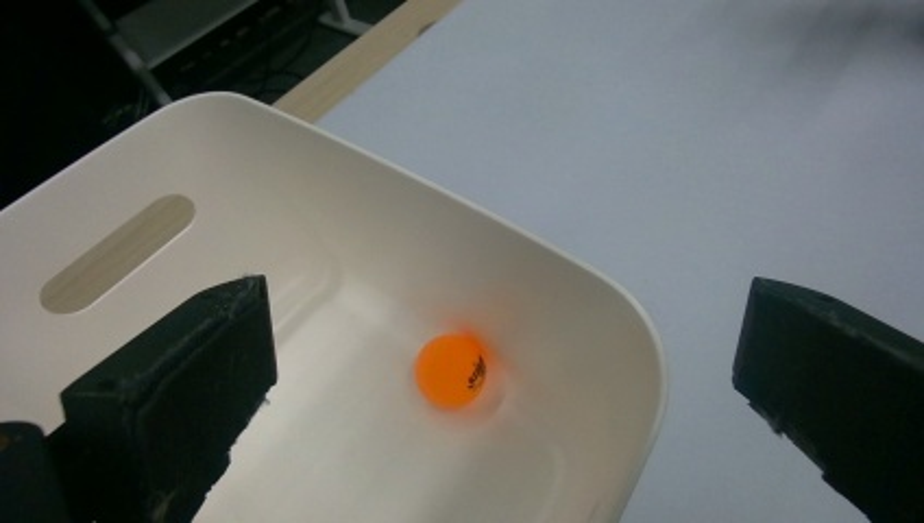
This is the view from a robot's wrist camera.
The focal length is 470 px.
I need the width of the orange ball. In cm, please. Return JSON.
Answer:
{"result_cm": 3.9}
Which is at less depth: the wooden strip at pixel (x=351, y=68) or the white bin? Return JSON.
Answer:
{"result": "white bin"}
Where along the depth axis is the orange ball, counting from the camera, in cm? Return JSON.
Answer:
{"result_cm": 25.9}
